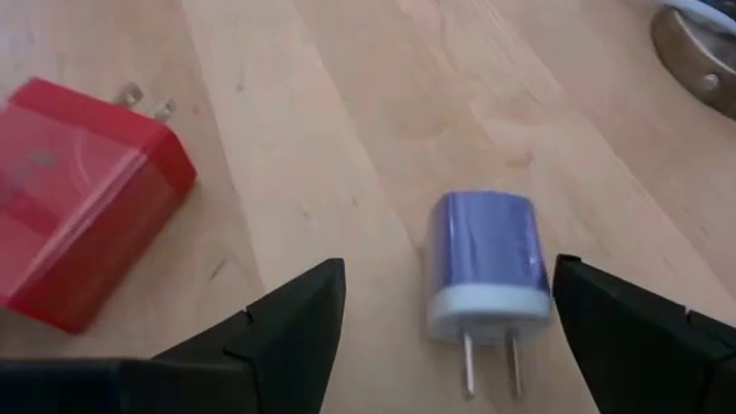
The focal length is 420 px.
Prompt: how far r the fingers from the small purple plug block at pixel (x=490, y=264)
Report lengths in centimetres.
Response: 1.2 cm

Prompt: The red block at pixel (x=75, y=214) is on the left or the right of the end effector?
Response: left

Prompt: In the image, to point at the red block at pixel (x=75, y=214), up or down for the end effector?
Response: up

Prompt: At what distance from the camera does the red block at pixel (x=75, y=214) appear? Report lengths in centimetres.
Response: 9.8 cm

